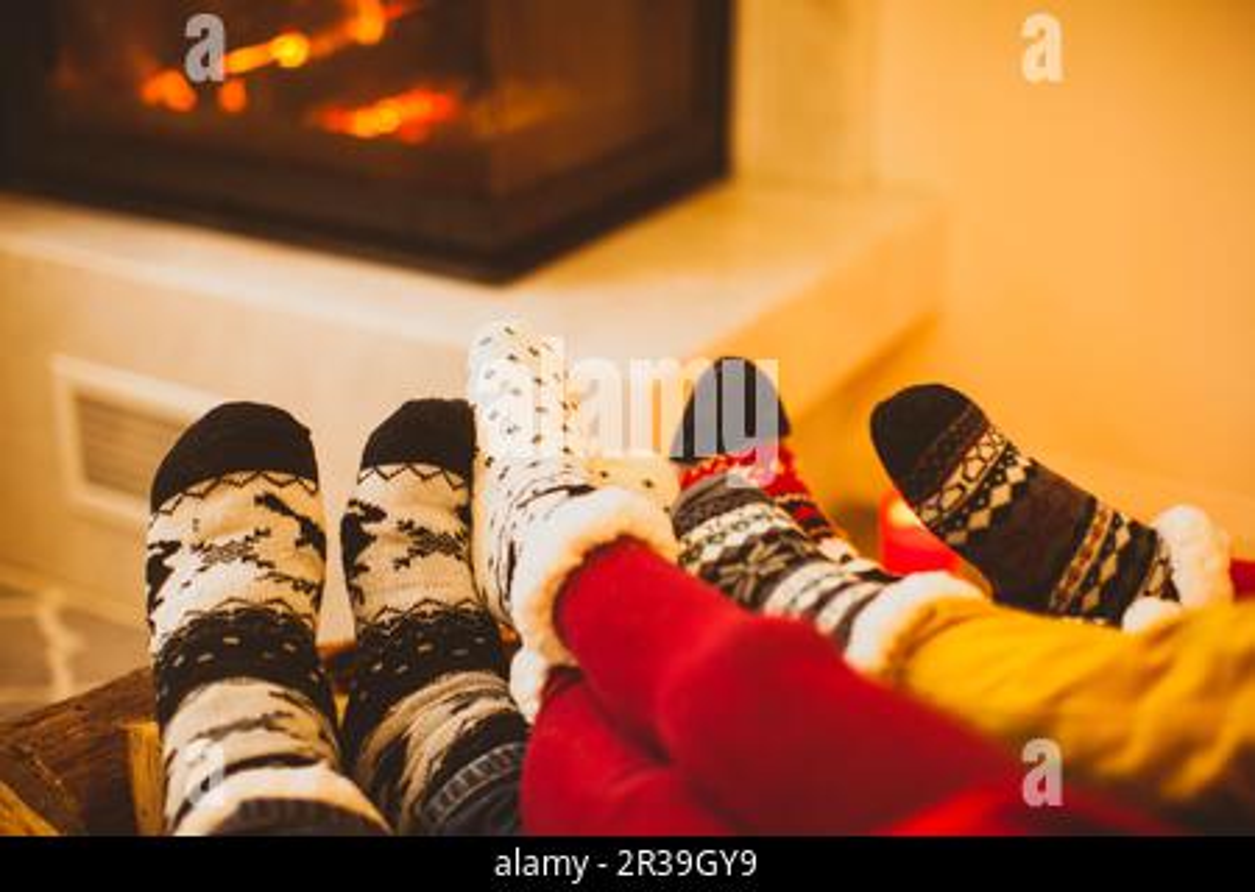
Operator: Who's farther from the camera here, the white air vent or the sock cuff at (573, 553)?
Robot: white air vent
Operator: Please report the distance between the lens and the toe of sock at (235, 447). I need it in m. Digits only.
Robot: 1.43
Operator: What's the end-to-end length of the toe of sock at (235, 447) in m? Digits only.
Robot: 0.10
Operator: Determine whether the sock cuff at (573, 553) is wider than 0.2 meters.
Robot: No.
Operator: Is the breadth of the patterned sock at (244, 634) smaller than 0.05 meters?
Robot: No.
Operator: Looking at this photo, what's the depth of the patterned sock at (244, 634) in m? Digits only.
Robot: 1.29
